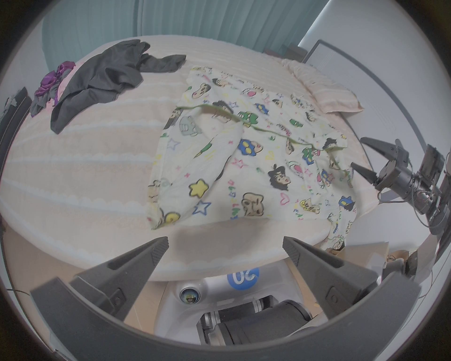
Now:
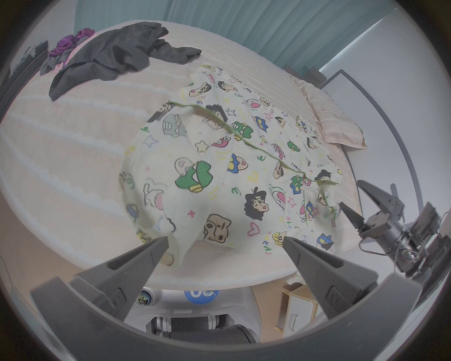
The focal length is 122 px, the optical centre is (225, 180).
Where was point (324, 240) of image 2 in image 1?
[345, 201]
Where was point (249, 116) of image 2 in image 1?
[250, 105]
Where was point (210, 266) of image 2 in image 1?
[254, 241]
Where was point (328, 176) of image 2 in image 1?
[334, 143]
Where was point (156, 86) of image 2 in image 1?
[159, 97]
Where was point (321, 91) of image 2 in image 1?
[306, 65]
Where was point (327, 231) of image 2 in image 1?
[346, 193]
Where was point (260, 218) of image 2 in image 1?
[286, 189]
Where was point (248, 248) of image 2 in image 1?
[283, 218]
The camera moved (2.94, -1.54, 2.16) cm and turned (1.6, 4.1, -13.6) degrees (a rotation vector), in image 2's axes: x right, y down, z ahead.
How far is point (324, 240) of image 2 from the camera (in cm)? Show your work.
In image 1: (345, 201)
Lens distortion: too large to triangulate
Depth ~ 23.4 cm
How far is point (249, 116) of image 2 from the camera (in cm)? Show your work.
In image 1: (250, 105)
Lens distortion: too large to triangulate
Depth ~ 26.1 cm
